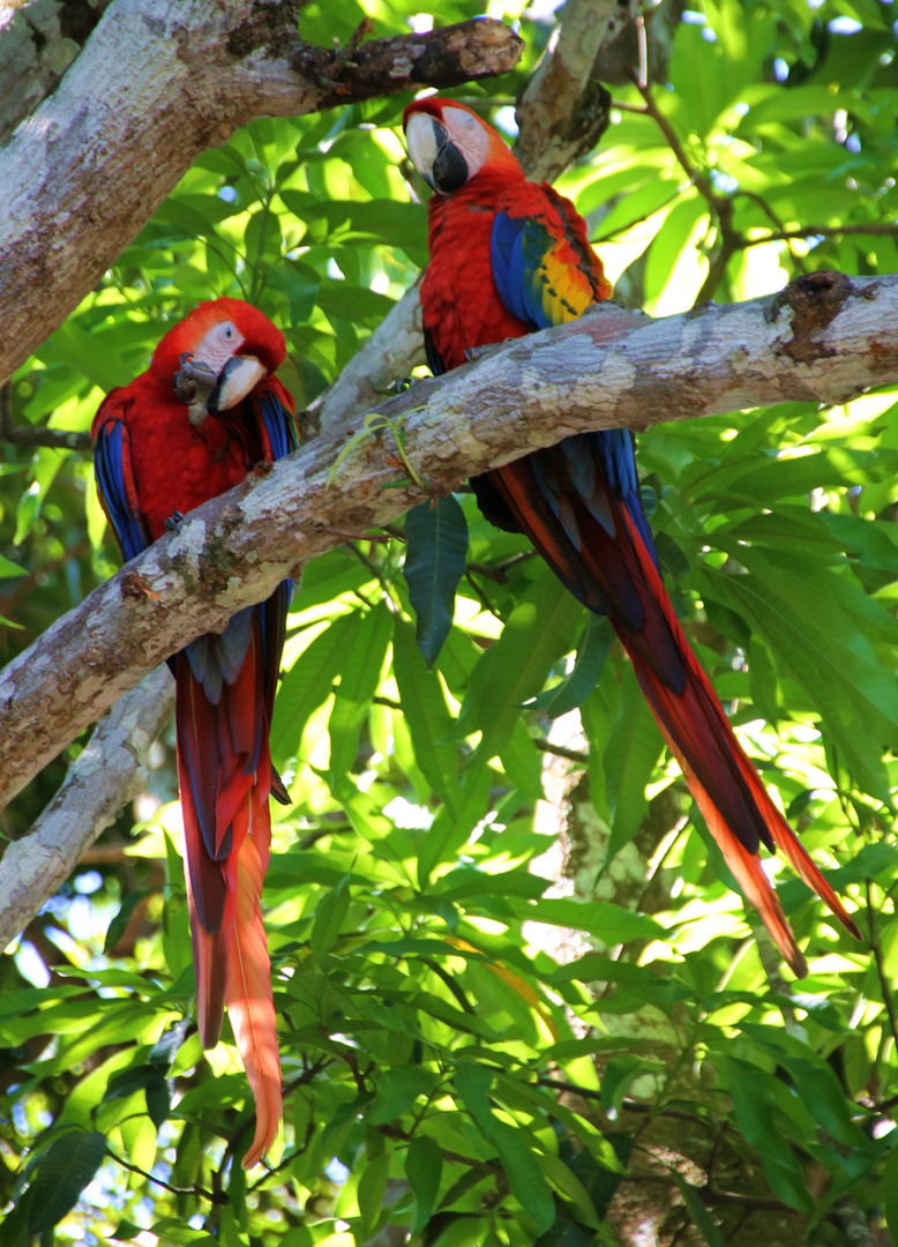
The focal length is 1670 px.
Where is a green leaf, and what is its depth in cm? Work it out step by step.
Location: (426, 717)
Opposite edges: (398, 620), (455, 814)
Size in pixels = sqrt((455 - 398)^2 + (814 - 620)^2) = 202 px
True size ≈ 17.9 cm
Depth = focal length * true size / size in pixels = 1670 * 17.9 / 202 = 148.0 cm
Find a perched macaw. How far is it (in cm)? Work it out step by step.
Location: (585, 477)
Opposite edges: (423, 103), (798, 969)
Size in pixels = sqrt((798 - 423)^2 + (969 - 103)^2) = 944 px
True size ≈ 78.3 cm
Depth = focal length * true size / size in pixels = 1670 * 78.3 / 944 = 138.5 cm
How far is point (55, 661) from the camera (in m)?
1.22
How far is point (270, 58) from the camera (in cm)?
124.2
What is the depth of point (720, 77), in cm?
161.2
